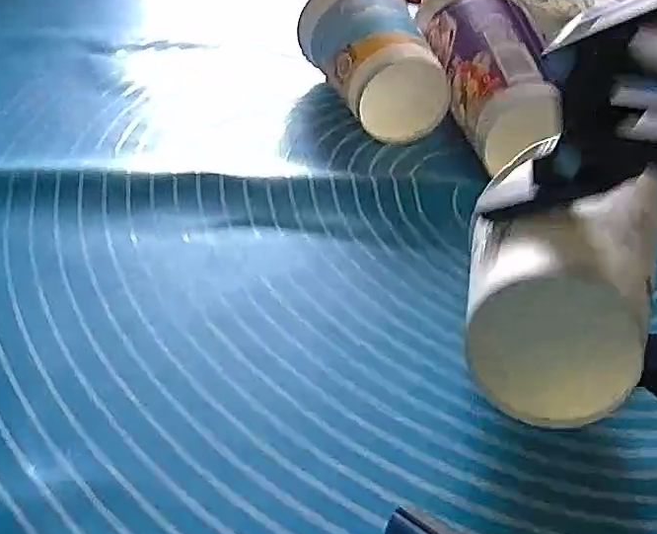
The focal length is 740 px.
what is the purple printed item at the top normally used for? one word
drinking
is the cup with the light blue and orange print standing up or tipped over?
tipped over
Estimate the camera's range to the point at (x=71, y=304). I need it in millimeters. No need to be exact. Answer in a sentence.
From where the picture was taken, the point at (x=71, y=304) is about 229 millimetres away.
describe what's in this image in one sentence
Several printed paper cups lie on a shiny blue surface with curved pale lines, with a black gripper-like object by the nearest one on the right.
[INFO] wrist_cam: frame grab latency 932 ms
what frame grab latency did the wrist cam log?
The logged frame grab latency was 932 ms.
